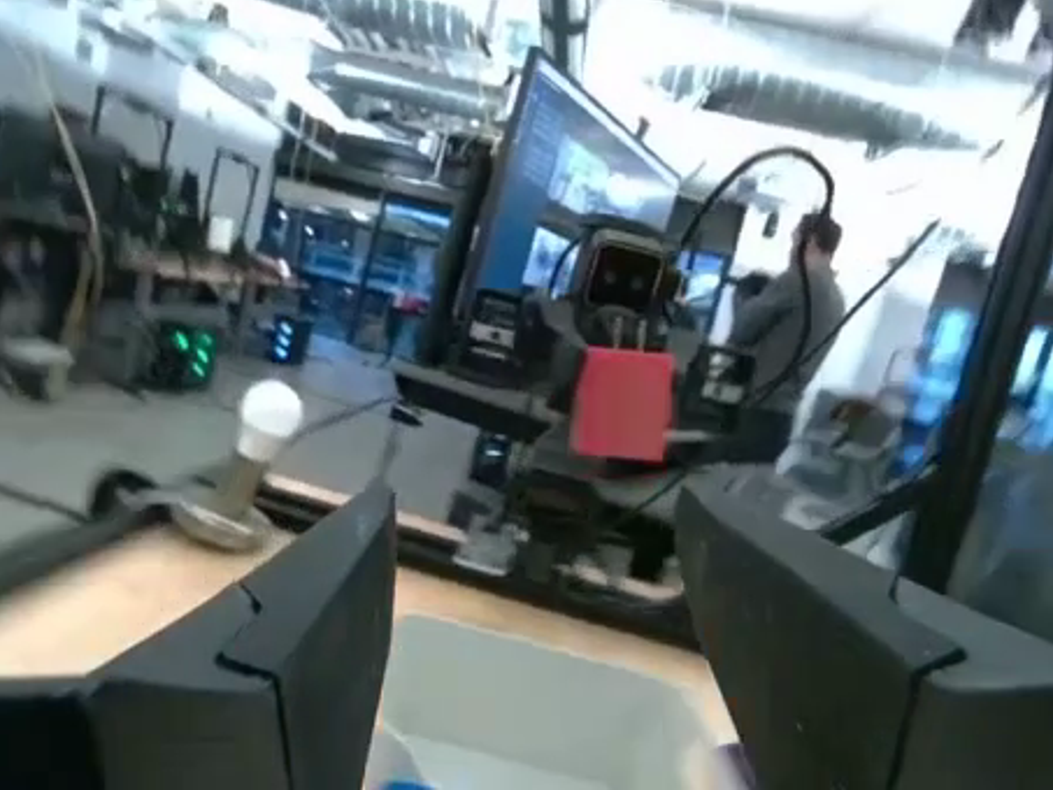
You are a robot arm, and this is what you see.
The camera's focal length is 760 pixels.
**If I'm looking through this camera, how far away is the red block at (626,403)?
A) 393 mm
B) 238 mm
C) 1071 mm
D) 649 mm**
A

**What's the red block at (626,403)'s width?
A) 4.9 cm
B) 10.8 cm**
A

